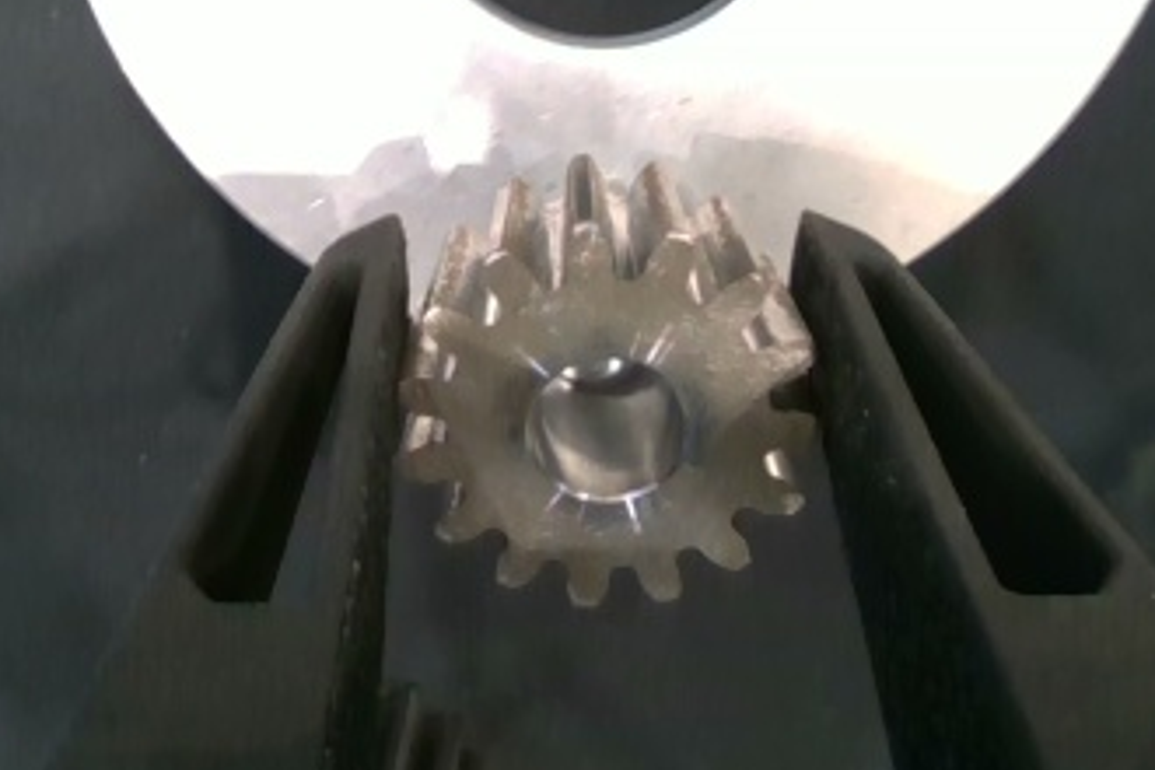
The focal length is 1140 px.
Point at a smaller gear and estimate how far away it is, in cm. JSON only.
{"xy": [607, 432], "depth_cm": 11.1}
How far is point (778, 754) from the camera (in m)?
0.20
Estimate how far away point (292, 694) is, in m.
0.07
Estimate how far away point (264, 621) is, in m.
0.07
